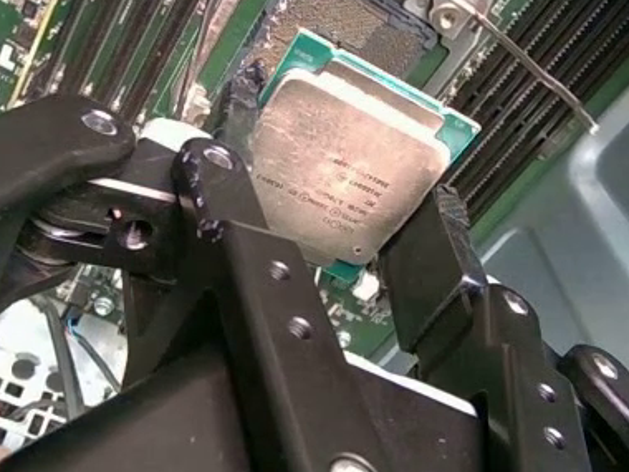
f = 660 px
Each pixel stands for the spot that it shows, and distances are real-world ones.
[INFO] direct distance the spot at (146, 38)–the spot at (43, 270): 0.12 metres.
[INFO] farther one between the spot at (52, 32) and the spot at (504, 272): The spot at (504, 272).
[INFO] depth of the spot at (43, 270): 0.10 metres.
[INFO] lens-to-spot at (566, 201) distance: 0.22 metres.
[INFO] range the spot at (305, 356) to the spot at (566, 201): 0.17 metres.
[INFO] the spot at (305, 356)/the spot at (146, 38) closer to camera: The spot at (305, 356).
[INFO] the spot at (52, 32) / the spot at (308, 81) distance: 0.11 metres.
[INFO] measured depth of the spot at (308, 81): 0.13 metres.
